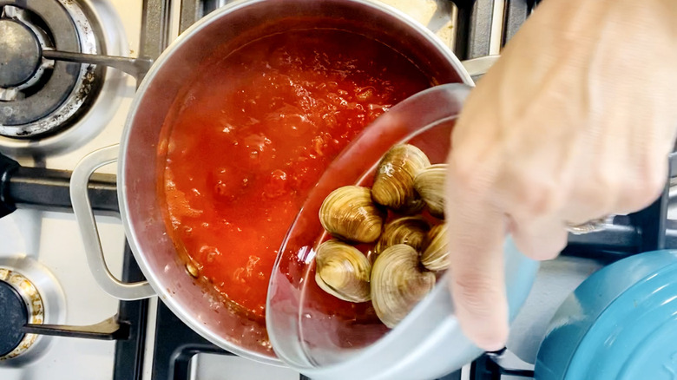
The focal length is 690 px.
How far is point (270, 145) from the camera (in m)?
0.542
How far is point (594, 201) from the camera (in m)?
0.313
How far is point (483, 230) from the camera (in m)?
0.324
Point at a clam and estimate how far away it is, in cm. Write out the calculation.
Pixel: (398, 283)
Edges: (389, 326), (406, 245)
Size in pixels = √((406 − 389)² + (326 − 245)²) = 83 px
Actual size ≈ 5.0 cm
Distance = focal length × actual size ÷ size in pixels = 690 × 5.0 ÷ 83 = 41.6 cm
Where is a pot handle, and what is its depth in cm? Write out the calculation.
Pixel: (93, 232)
Edges: (82, 159), (117, 298)
Size in pixels = √((117 − 82)² + (298 − 159)²) = 143 px
Actual size ≈ 10.1 cm
Distance = focal length × actual size ÷ size in pixels = 690 × 10.1 ÷ 143 = 48.7 cm
